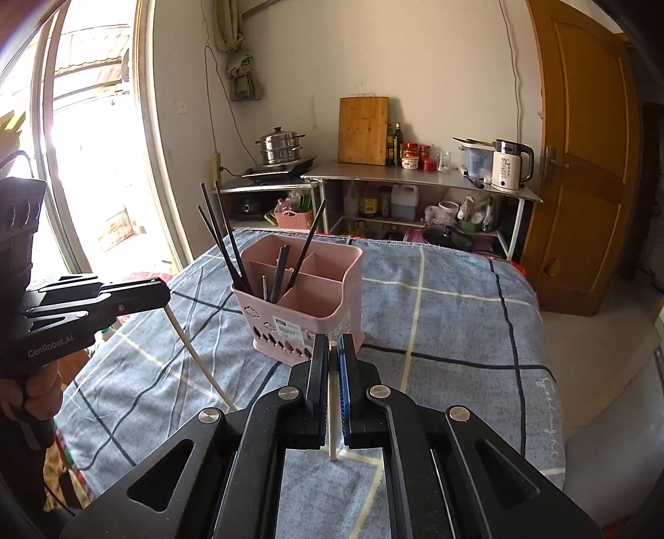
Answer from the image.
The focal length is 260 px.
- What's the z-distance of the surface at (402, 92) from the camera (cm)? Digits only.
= 117.1
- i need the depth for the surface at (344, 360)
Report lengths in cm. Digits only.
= 9.8
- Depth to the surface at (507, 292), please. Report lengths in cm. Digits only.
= 40.2
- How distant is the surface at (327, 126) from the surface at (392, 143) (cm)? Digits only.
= 44.1
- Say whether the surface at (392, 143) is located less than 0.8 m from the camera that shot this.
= no
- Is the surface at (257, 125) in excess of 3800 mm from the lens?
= no
